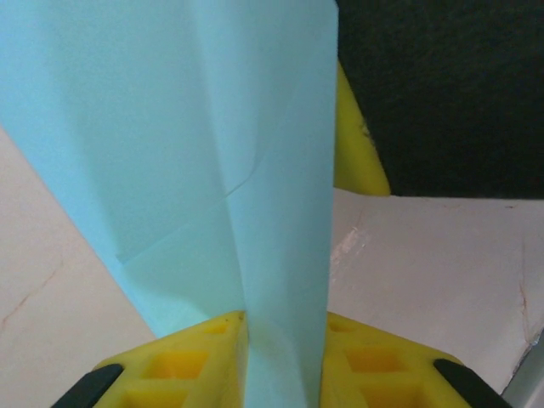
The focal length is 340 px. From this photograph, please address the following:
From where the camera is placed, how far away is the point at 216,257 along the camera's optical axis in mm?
98

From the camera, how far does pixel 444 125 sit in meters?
0.046

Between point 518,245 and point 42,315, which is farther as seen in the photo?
point 518,245

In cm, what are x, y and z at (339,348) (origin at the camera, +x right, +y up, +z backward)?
(1.4, -3.0, -6.9)

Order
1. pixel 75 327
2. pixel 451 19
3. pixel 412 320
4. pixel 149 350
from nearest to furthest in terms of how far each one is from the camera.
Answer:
1. pixel 451 19
2. pixel 149 350
3. pixel 75 327
4. pixel 412 320

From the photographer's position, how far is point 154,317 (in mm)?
96

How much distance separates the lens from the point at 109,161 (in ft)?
0.301

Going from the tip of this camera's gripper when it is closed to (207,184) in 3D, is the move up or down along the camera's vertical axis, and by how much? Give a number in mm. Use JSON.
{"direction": "up", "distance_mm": 40}

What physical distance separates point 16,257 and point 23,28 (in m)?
0.059

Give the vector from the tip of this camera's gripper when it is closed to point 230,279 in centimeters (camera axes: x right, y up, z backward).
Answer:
(-1.4, 1.3, -0.5)

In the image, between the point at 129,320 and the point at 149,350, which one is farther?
the point at 129,320

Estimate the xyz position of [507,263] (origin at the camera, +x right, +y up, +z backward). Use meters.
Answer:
(0.097, -0.025, -0.136)

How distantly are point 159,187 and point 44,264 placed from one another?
37 mm

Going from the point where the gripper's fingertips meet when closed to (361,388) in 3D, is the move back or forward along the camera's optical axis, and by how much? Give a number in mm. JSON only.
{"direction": "back", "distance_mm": 38}

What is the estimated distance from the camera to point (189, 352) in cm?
7.0

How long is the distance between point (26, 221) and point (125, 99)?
0.042m

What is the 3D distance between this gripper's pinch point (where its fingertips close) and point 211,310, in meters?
0.021

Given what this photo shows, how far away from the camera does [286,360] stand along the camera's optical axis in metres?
0.073

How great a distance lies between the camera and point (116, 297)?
0.309ft

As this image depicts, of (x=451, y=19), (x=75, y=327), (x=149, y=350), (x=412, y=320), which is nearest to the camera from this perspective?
(x=451, y=19)

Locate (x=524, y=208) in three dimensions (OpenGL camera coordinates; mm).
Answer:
(107, -2, -140)

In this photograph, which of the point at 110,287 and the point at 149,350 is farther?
the point at 110,287

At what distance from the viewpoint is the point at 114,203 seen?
0.093 m

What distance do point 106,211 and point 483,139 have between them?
0.295 ft

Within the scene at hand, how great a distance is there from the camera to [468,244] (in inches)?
5.16

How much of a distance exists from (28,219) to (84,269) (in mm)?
20
